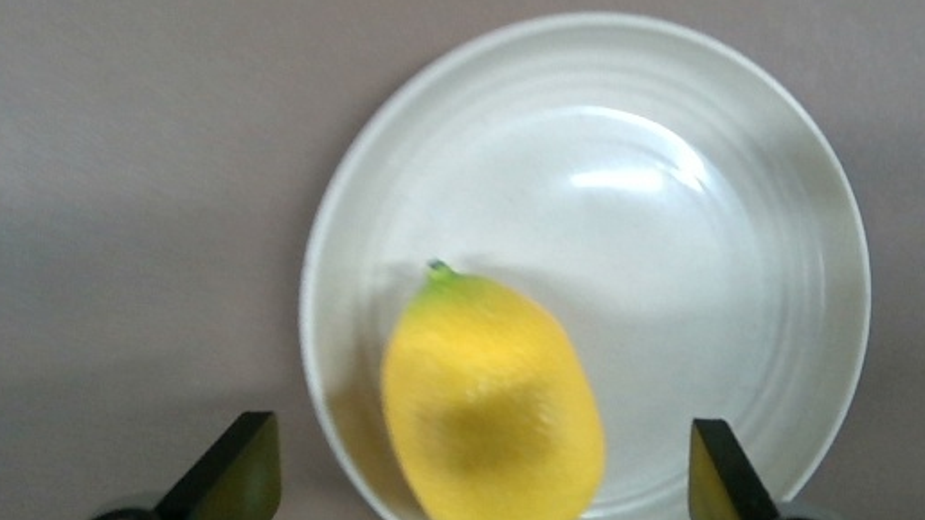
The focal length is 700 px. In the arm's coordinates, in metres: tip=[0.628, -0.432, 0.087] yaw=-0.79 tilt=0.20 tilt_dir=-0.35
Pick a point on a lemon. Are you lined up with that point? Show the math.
Lemon: pixel (490, 403)
Going straight down, the gripper lands at: (471, 408)
Gap right in the image ~ 0.005 m
Gap up in the image ~ 0.001 m
Image right, in the arm's axes = (cos(yaw), sin(yaw)) = (cos(-0.79), sin(-0.79)) = (0.704, -0.710)
Image up, in the arm's axes = (-sin(yaw), cos(yaw)) = (0.710, 0.704)
Move = gap right * image right + gap up * image up = 0.005 * (0.704, -0.710) + 0.001 * (0.710, 0.704) = (0.004, -0.003) m
Target = tip + move = (0.628, -0.432) + (0.004, -0.003) = (0.632, -0.435) m
Distance to move = sqrt(0.004**2 + (-0.003)**2) = 0.005 m
Lined up (within 0.02 m)? 0.005 < 0.02, so yes
